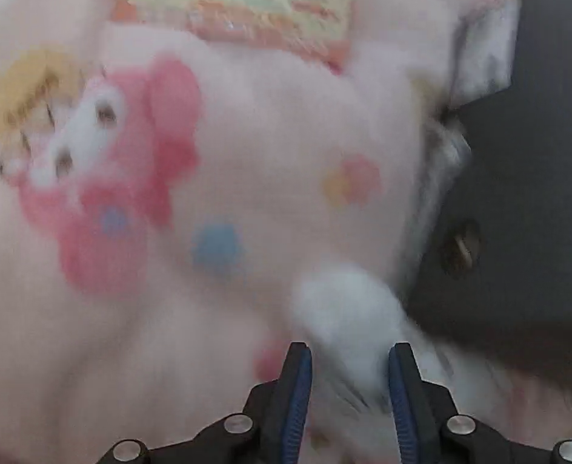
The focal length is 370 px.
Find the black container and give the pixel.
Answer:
[544,205]

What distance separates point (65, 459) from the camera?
83mm

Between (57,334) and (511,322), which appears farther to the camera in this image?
(511,322)

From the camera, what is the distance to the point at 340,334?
128mm

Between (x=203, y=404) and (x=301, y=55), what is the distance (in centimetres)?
12.8

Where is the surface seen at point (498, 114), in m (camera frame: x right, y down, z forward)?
(0.100, -0.060, 0.153)

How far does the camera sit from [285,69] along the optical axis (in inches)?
5.08

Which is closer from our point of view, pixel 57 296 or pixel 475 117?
pixel 57 296

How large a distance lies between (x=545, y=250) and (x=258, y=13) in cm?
13.9

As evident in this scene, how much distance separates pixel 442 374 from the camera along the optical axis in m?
0.155

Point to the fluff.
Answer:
[344,308]

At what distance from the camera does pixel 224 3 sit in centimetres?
12.1

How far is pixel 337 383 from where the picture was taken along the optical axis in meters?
0.126

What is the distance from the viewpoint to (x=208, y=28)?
0.118 metres

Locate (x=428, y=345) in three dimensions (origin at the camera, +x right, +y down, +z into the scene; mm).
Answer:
(64, 52, 155)

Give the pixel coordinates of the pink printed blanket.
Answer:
(108, 241)

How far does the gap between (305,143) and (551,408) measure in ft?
0.794

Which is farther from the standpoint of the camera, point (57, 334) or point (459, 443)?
point (57, 334)

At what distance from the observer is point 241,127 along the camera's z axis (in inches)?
4.70

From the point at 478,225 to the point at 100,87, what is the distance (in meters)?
0.151
